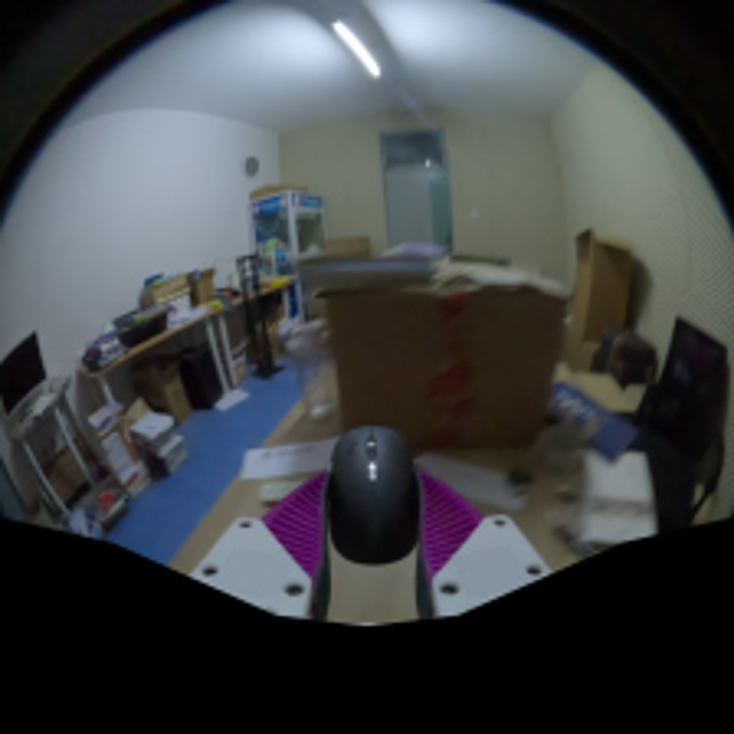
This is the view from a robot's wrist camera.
distance the surface at (221, 244) to the surface at (548, 362) - 320 cm
range to the surface at (407, 208) - 319 cm
range to the surface at (594, 253) - 133 cm
the surface at (257, 217) z-depth - 301 cm
the surface at (368, 575) depth from viewpoint - 31 cm
